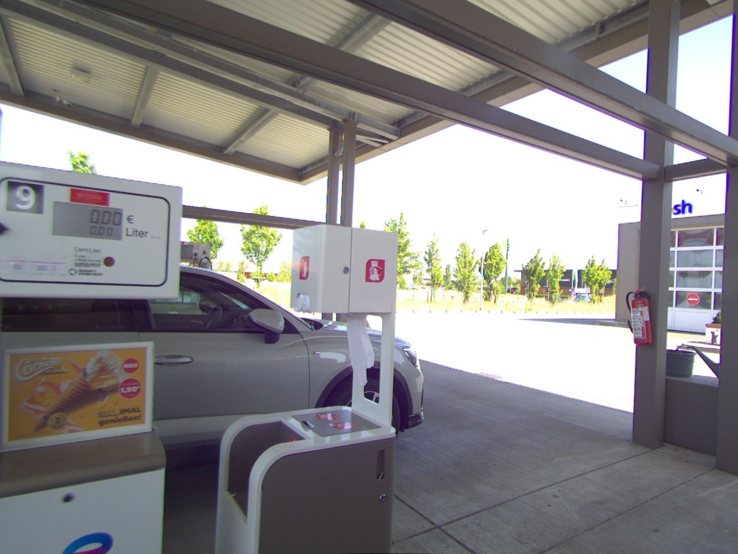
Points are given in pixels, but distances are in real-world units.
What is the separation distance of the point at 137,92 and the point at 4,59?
1.15ft

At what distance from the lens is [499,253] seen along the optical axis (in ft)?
125

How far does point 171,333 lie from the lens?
9.47ft

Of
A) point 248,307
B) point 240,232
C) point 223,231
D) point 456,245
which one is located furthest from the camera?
point 456,245

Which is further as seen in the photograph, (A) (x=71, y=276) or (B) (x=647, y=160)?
(B) (x=647, y=160)

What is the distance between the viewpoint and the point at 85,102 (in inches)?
54.8

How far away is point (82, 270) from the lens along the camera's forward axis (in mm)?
1193

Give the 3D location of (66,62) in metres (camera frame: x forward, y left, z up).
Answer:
(1.33, 0.86, 0.59)

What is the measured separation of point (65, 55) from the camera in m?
1.32

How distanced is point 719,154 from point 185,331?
4.22 meters

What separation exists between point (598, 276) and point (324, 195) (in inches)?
2004

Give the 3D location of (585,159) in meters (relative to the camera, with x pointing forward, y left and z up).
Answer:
(3.77, -1.82, 0.96)

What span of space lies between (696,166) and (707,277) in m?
17.9

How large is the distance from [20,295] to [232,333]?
1.78 meters

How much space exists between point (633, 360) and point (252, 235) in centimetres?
2125

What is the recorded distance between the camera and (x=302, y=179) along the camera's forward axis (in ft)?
49.4

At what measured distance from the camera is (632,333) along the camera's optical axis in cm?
412

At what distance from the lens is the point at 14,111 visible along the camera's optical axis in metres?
1.33

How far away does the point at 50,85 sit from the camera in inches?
49.5

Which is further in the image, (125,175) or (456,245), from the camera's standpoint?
(456,245)

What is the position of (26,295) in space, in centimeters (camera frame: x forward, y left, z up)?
(131, 96, -5)

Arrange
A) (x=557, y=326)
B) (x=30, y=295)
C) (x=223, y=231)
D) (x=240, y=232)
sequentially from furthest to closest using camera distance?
(x=223, y=231) → (x=240, y=232) → (x=557, y=326) → (x=30, y=295)
